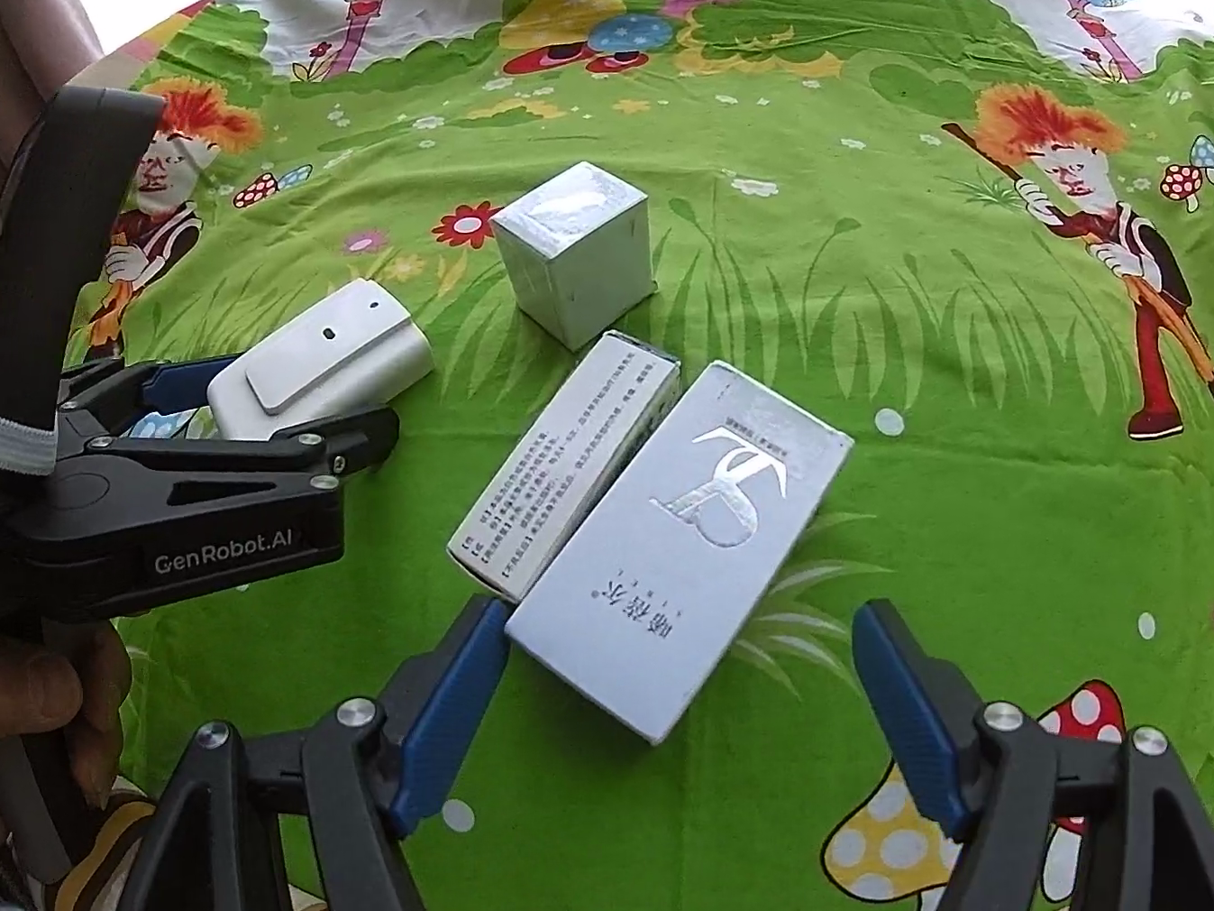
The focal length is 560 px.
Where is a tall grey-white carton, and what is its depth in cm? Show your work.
Pixel: (666, 569)
Edges: (608, 490), (760, 597)
Size in pixels = √((760 - 608)² + (597 - 490)²) = 186 px
Actual size ≈ 4.1 cm
Distance = focal length × actual size / size in pixels = 560 × 4.1 / 186 = 12.3 cm
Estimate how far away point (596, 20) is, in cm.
29.1
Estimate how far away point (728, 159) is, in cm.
23.7
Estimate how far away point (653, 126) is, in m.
0.25
